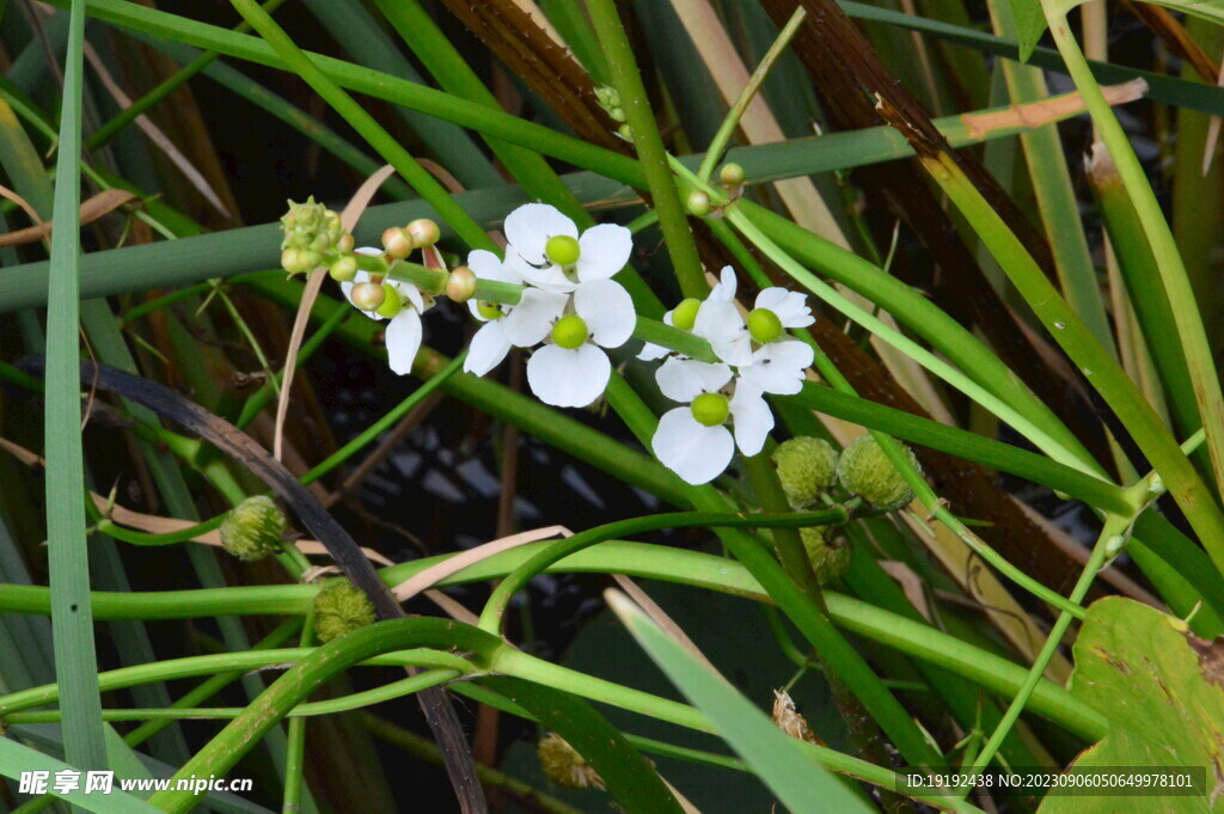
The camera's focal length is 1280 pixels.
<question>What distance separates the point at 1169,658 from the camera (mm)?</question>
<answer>Somewhere near 286 mm.</answer>
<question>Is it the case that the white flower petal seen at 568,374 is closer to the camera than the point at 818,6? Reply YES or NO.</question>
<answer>YES</answer>
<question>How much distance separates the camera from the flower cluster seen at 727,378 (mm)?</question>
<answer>241 mm.</answer>
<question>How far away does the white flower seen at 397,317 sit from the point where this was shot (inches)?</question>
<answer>It's 9.1 in away.</answer>
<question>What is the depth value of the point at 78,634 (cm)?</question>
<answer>It's 25.4 cm away.</answer>
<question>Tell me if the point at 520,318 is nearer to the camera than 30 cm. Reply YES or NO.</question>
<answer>YES</answer>
